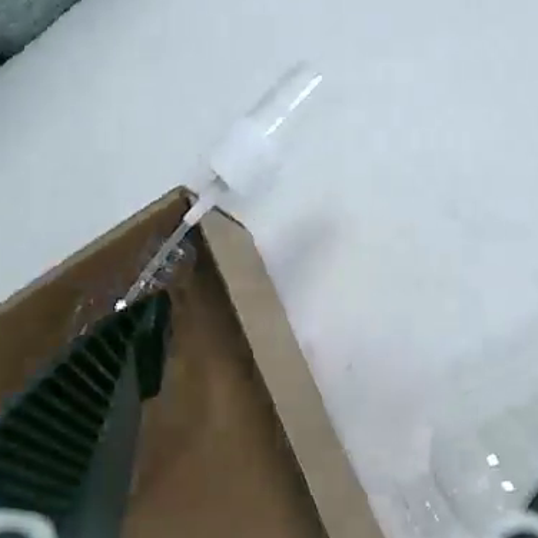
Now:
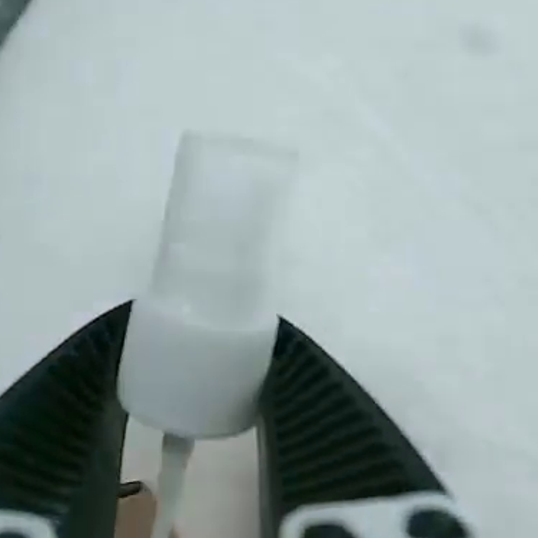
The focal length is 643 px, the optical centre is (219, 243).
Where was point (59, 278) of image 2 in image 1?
[195, 96]
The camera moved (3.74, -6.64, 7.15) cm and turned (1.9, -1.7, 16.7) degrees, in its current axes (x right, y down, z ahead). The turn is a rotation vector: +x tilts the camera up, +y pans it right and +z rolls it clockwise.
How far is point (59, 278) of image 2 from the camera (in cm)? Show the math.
Same point in image 1: (195, 96)
Lens distortion: small
With the camera's turn undone = (195, 96) rotated by (-1.9, 1.7, -16.7) degrees = (176, 128)
Parallax in y = 128 - 278 = -150 px
Pixels from centre = 128 - 243 = -115 px
Depth = (focal length * move down - pixels from centre * move ahead) / parallax = (643 * (-6.64) - (-115) * 7.15) / (-150) = (-4269.52 - (-822.25)) / (-150) = -3447.27 / (-150) = 23.0 cm
